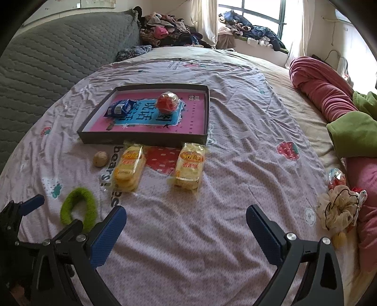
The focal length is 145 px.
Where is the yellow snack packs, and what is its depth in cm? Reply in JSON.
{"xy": [189, 169], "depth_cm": 20.9}
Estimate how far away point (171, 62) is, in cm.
62.6
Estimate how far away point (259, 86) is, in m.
0.473
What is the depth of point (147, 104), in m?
0.362
